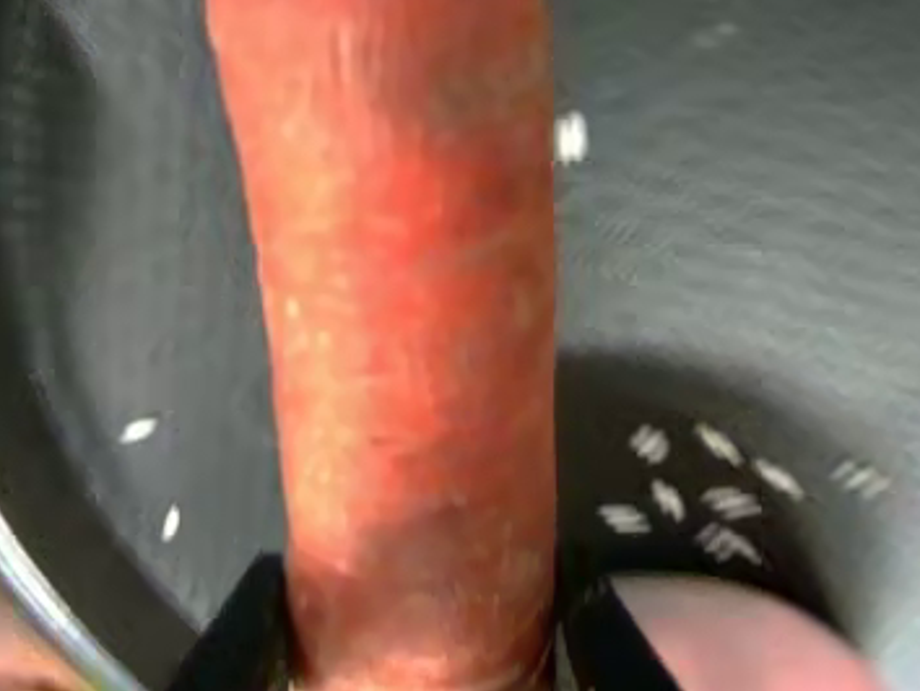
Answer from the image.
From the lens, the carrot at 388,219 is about 6.4 cm away.
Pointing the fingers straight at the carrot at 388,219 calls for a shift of 0.2 cm to the left and 4.9 cm up.
